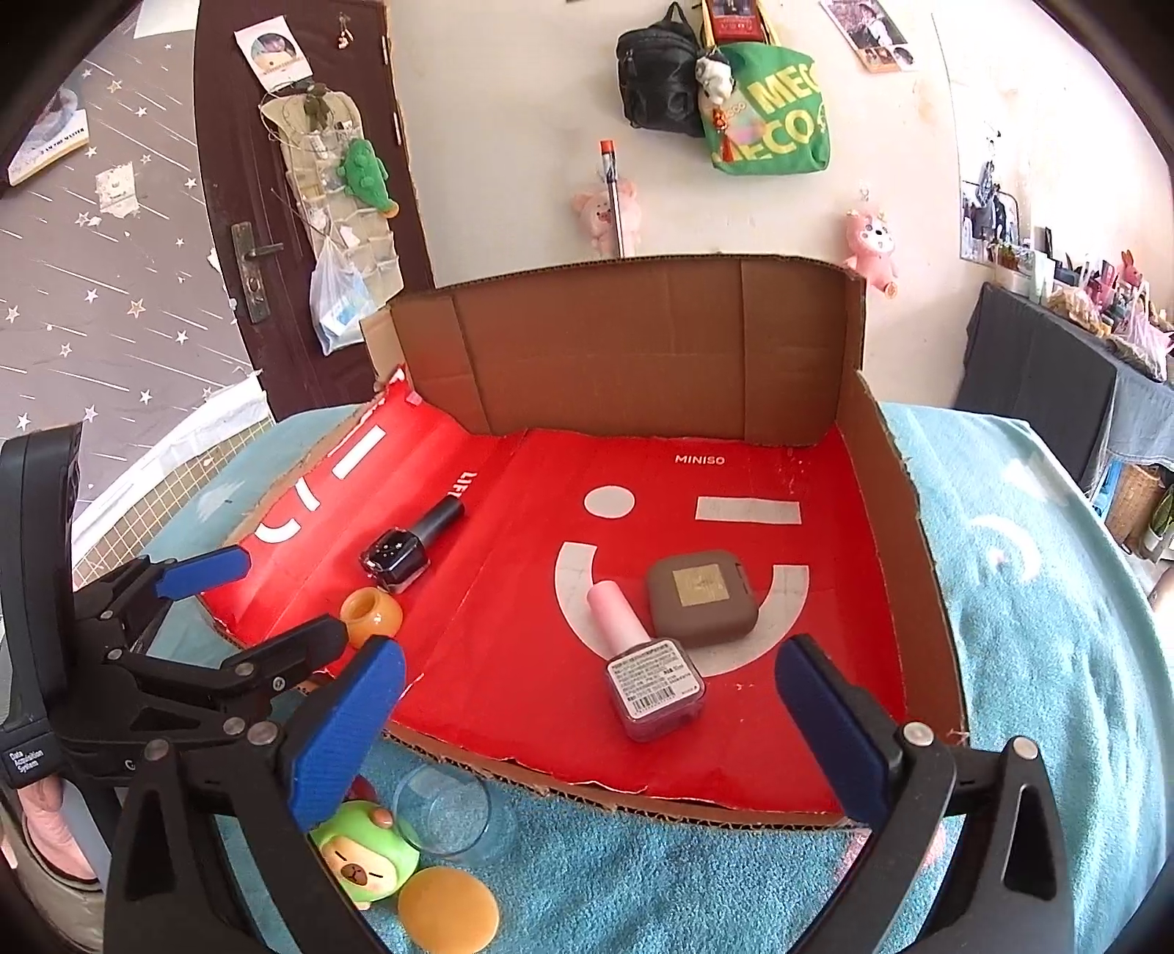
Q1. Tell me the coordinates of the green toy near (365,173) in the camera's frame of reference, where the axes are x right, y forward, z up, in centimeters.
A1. (-60.6, 85.3, 91.5)

